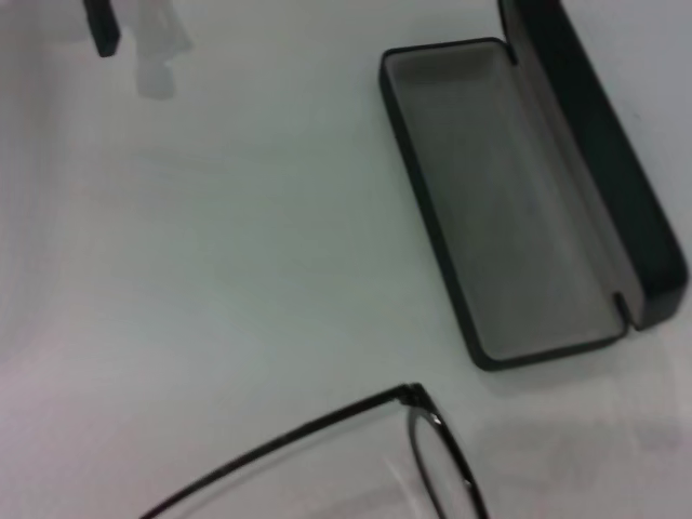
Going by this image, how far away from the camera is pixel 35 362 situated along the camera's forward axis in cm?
28.0

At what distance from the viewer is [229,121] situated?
343 millimetres

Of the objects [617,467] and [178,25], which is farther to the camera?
[178,25]

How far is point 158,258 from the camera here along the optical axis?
30.6 cm

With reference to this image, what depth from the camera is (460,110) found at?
1.174ft

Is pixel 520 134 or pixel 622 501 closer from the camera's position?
pixel 622 501

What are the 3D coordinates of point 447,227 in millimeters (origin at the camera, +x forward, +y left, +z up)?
(329, -47, 17)

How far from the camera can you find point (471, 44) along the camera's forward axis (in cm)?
36.6

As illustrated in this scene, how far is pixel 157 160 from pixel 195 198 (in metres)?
0.03

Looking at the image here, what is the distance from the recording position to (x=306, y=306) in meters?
0.31

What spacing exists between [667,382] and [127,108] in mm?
300

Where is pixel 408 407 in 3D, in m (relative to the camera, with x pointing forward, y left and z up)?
(0.294, -0.025, -0.065)

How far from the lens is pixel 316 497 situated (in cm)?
27.5

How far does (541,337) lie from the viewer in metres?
0.31

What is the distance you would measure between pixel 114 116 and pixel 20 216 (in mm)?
69

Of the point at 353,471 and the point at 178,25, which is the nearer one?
the point at 353,471

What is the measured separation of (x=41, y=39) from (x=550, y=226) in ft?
0.93

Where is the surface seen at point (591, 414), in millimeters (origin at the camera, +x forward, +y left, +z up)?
(305, -110, -71)

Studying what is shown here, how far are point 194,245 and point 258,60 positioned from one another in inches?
4.63

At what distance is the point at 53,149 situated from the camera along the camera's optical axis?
32.1 cm

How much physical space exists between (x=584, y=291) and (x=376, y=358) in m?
0.11
